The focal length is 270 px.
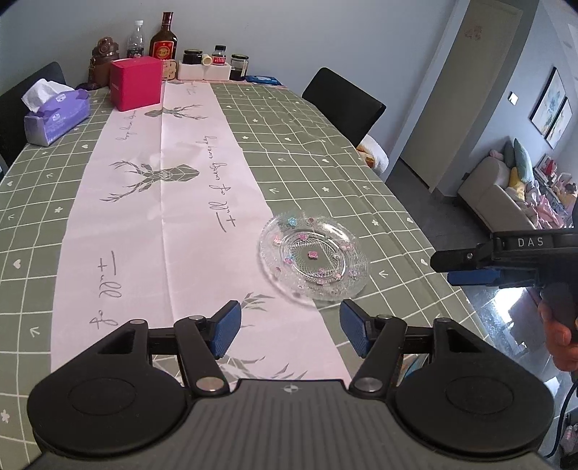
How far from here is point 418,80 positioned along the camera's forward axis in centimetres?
116.7

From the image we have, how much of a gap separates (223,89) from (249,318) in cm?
76.6

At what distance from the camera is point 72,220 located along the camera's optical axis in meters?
0.278

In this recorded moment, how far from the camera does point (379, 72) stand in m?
1.083

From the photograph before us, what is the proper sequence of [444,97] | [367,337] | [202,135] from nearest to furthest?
1. [367,337]
2. [202,135]
3. [444,97]

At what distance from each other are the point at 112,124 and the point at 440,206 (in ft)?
8.250

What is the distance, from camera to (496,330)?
53.47 inches

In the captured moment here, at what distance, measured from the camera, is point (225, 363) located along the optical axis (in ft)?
0.751

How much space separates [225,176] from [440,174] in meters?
2.444

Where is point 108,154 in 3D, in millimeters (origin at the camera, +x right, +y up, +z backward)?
(-328, 157, -388)

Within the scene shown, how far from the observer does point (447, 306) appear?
13.87 inches

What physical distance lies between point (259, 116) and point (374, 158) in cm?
59.1

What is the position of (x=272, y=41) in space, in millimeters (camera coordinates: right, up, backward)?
(-69, 779, -837)

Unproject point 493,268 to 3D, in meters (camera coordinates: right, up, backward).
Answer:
(0.151, -0.020, -0.157)

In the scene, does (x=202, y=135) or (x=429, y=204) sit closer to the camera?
(x=202, y=135)

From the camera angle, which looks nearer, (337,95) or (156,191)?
(156,191)

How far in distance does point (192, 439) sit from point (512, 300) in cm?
250.8

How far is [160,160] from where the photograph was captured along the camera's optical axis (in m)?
0.409

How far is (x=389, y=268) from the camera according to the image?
0.376 m

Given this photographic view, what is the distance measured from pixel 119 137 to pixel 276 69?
76.4 cm

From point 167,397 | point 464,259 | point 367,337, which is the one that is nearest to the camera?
point 167,397

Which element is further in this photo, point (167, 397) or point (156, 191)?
point (156, 191)

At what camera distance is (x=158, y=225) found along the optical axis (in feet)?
1.039
